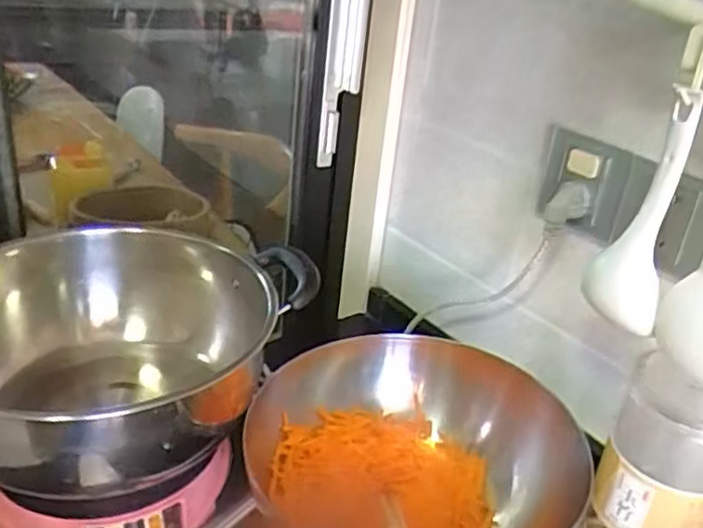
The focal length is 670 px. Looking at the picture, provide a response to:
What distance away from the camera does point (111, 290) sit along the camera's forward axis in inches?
25.26

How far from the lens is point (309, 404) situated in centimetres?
61.6

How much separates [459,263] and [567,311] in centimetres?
15.2

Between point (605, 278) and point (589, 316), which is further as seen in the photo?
point (589, 316)

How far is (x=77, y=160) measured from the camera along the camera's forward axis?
1.144 m

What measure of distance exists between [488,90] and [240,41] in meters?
0.558

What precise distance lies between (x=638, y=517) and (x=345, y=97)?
561 millimetres

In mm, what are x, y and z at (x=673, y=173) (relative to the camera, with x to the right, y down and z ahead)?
(233, -65, 476)

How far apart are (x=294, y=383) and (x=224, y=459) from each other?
0.090 meters

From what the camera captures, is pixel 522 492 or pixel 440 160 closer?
pixel 522 492

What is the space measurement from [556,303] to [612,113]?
0.667 ft

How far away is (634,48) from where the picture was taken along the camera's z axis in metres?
0.541

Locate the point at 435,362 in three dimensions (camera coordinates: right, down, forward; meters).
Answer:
(0.081, 0.095, 0.645)

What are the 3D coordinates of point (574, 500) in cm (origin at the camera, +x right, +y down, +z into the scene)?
(17.0, 18.0, 50.5)

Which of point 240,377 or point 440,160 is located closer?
point 240,377

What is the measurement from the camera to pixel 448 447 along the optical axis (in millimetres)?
631

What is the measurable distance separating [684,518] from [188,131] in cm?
143.5

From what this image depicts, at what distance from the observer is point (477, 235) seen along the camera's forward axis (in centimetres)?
76.1

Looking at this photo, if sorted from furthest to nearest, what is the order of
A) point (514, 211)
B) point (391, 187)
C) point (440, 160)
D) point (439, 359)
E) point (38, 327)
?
1. point (391, 187)
2. point (440, 160)
3. point (514, 211)
4. point (439, 359)
5. point (38, 327)

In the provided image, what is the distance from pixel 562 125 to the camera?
61.2 cm

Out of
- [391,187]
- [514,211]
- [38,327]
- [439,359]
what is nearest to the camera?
[38,327]

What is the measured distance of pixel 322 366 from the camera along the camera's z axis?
60.6 cm

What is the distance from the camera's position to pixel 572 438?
1.644 feet
